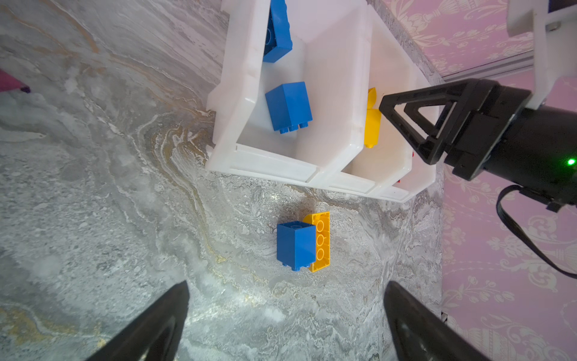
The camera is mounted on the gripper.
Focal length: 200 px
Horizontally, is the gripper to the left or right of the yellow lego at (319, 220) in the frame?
Left
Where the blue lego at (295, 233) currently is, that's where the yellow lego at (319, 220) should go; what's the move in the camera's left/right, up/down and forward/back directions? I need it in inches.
1.2 inches left, 0.2 inches down, 1.6 inches back
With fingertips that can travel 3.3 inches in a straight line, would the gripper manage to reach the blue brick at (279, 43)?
No
